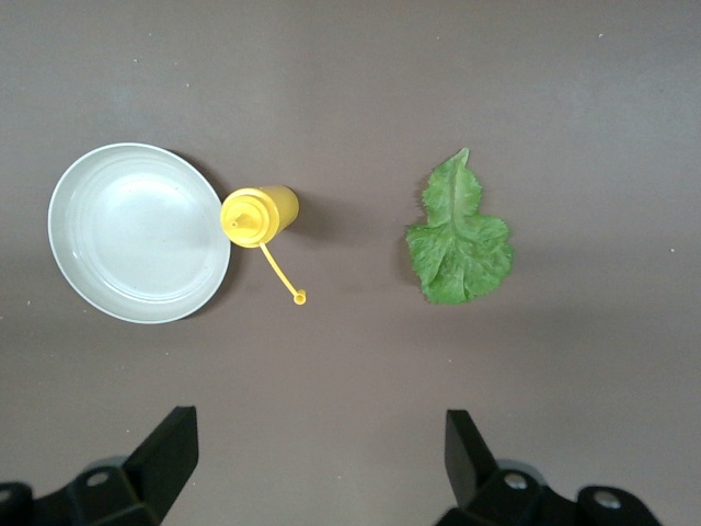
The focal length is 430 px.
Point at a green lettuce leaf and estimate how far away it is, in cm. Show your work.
Location: (461, 251)
Edge pixels: (428, 186), (483, 294)
Span in the image = √((483 - 428)² + (294 - 186)²) = 121 px
Physical span ≈ 13.9 cm
Depth = focal length × physical span / span in the image = 430 × 13.9 / 121 = 49.4 cm
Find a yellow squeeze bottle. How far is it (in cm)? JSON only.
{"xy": [256, 214], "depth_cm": 32.5}
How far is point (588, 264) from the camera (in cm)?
48.2
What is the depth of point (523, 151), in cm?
45.5
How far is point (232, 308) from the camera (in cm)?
50.1
